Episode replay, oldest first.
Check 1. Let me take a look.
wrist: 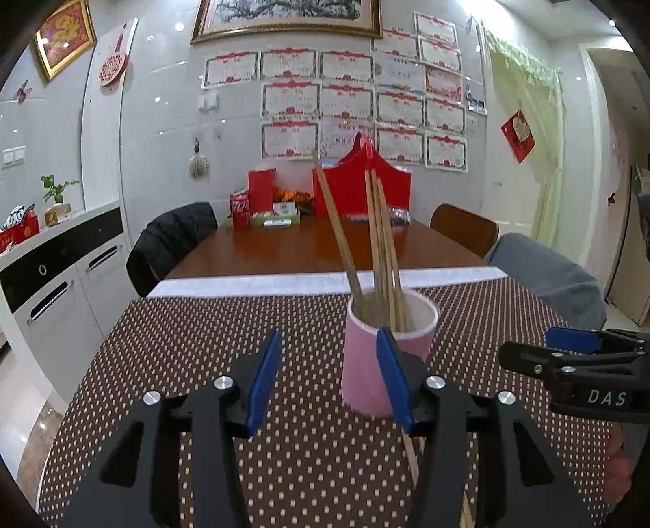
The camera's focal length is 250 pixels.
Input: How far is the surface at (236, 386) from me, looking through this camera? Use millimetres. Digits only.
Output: 73
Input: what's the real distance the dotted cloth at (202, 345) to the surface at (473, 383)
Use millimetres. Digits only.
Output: 353
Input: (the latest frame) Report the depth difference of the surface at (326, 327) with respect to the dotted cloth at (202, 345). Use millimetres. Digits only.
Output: 54
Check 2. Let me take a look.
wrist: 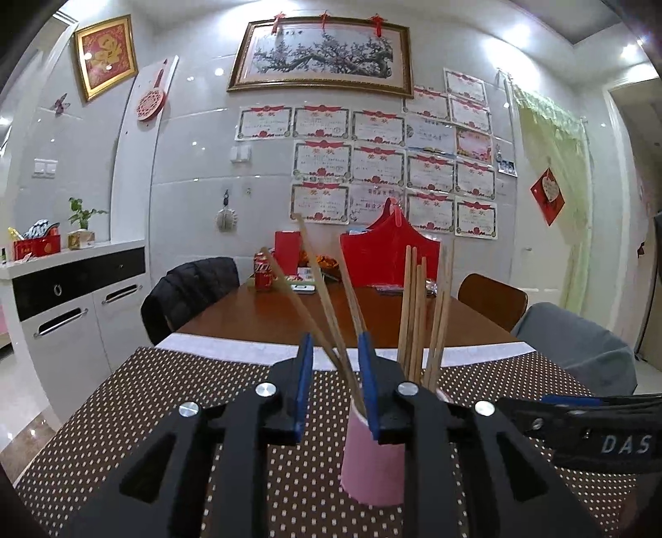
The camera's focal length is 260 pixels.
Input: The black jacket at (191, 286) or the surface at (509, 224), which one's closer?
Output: black jacket at (191, 286)
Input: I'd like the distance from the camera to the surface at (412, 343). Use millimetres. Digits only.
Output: 221
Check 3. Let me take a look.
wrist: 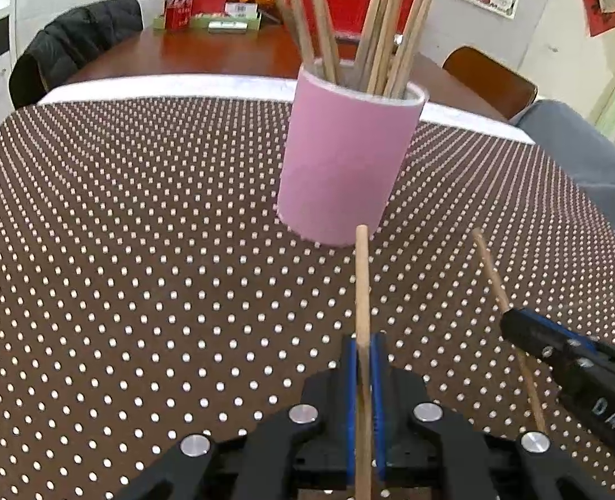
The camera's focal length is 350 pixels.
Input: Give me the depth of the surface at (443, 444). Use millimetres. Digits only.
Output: 62
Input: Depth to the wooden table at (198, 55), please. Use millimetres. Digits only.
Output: 530
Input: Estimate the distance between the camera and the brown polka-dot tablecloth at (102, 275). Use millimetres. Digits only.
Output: 190
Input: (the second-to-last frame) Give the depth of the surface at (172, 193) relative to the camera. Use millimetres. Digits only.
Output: 1109
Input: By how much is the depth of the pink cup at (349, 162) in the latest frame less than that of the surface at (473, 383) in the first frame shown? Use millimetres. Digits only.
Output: 44
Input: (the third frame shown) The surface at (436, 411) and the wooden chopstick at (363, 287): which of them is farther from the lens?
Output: wooden chopstick at (363, 287)
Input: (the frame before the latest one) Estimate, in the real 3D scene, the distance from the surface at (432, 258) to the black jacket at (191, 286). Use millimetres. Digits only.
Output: 920
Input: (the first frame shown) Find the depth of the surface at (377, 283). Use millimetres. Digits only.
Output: 242
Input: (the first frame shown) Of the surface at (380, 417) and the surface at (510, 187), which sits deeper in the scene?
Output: surface at (510, 187)
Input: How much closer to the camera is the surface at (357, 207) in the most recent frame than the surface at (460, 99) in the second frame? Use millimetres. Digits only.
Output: 826
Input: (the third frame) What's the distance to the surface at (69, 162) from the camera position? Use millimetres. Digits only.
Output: 263
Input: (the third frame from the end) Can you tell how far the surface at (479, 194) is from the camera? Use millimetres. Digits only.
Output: 1272
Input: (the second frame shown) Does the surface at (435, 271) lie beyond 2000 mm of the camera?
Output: no
